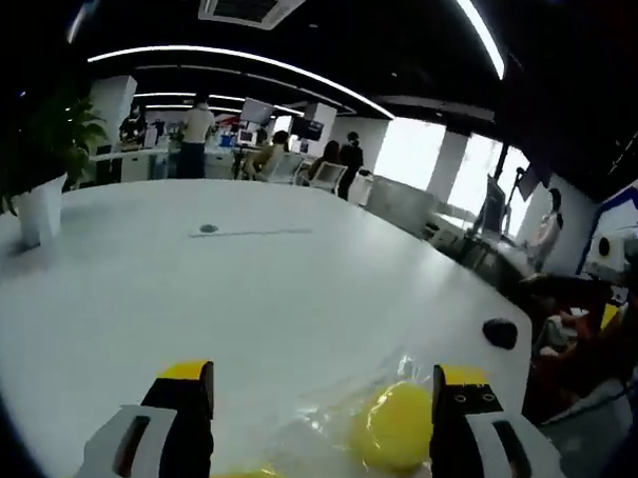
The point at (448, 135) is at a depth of 404.6 centimetres.
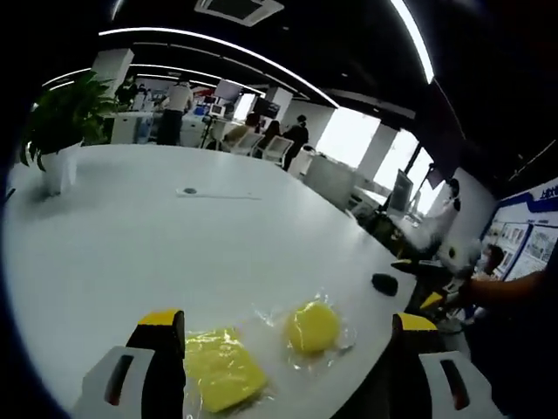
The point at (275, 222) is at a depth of 53.1 centimetres.
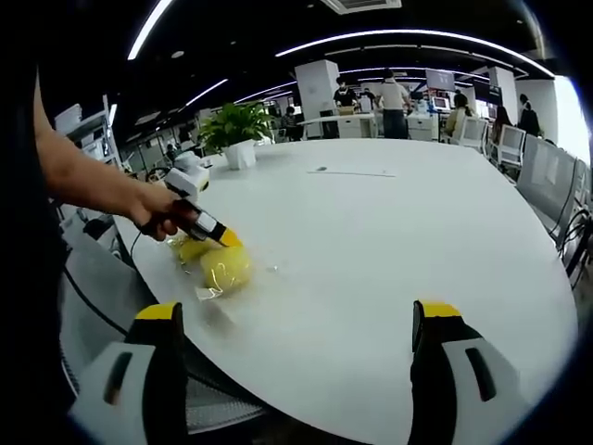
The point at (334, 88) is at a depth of 460.6 centimetres.
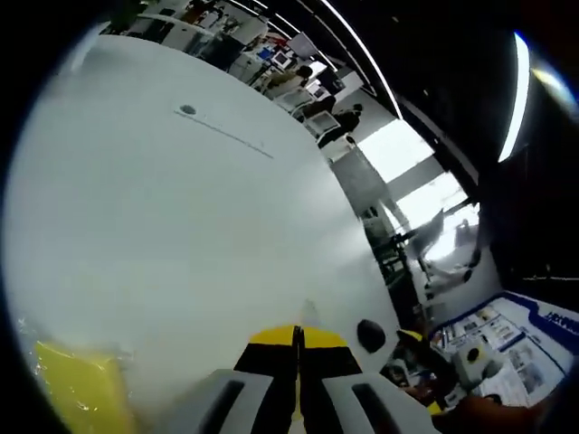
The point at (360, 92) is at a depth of 481.3 centimetres.
